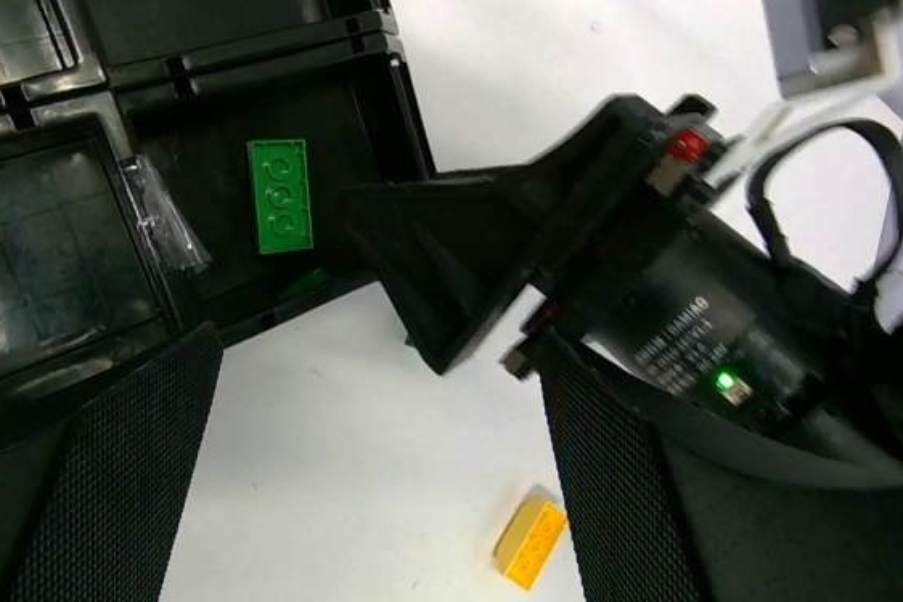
Would a rule saying the gripper must be to the left of the yellow lego @ <529, 536>, in the camera's view, be satisfied?
a) no b) yes
b
Drawing a vertical line through the green brick @ <280, 183>, how many of the yellow lego @ <529, 536> and the green brick @ <280, 183> lie strictly to its left in the picture: one or none?
a) one b) none
b
In top-left-origin pixel coordinates, is the y of the green brick @ <280, 183> minus the y of the yellow lego @ <529, 536> negative or positive?
a) positive b) negative
b
A caption banner slides in from one edge of the photo. From which edge, top or bottom, must it come to cover the green brick @ <280, 183> before the yellow lego @ <529, 536>?
a) bottom b) top
b
